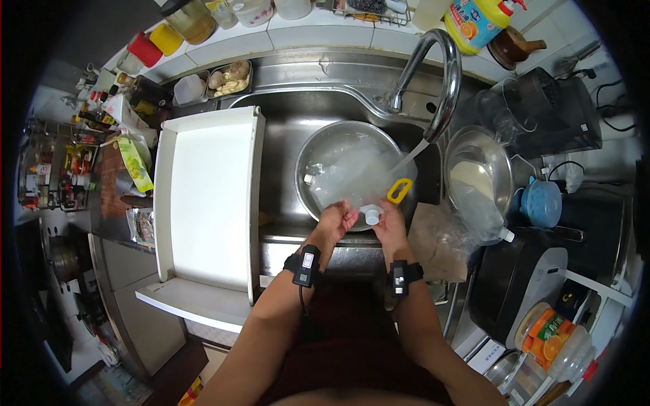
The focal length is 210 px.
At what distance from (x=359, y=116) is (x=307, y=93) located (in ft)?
0.580

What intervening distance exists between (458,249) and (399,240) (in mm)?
201

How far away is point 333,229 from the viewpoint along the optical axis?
1.416 ft

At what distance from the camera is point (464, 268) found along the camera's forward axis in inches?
18.48

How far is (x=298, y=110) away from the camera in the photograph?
0.623m

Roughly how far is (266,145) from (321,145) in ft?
0.714

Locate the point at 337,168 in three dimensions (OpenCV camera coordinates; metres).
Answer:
(0.014, -0.112, 0.581)

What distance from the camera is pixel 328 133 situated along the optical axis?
1.893 ft

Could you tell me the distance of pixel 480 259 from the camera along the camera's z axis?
1.534ft

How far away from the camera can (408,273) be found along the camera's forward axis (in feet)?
1.169

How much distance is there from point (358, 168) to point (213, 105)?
1.524 ft

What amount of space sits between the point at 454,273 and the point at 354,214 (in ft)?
1.066

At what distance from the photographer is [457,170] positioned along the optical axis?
0.466 meters

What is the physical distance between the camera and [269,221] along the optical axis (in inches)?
27.60

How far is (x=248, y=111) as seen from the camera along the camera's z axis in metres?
0.396

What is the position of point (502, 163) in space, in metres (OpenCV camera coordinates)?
(0.470, -0.124, 0.423)

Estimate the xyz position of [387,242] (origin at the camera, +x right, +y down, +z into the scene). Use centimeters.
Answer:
(11.7, 7.3, 43.0)
